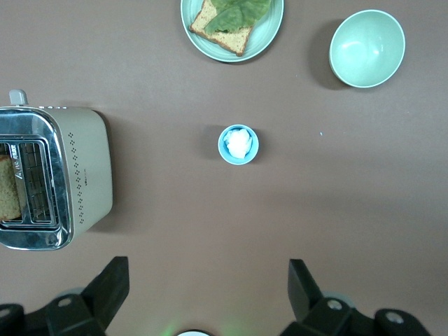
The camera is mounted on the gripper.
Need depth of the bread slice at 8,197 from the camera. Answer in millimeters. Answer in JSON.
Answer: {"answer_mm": 447}
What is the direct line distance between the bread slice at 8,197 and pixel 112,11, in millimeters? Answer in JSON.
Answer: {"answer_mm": 408}
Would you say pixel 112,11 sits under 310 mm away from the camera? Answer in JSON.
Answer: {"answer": false}
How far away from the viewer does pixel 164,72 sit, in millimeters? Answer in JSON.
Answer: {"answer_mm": 574}
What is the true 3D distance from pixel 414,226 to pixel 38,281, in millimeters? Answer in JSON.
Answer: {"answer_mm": 935}
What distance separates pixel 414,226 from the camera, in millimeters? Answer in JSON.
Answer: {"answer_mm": 615}
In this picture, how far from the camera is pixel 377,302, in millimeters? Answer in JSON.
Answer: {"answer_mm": 660}
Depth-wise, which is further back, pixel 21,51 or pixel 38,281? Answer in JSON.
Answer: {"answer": "pixel 38,281"}
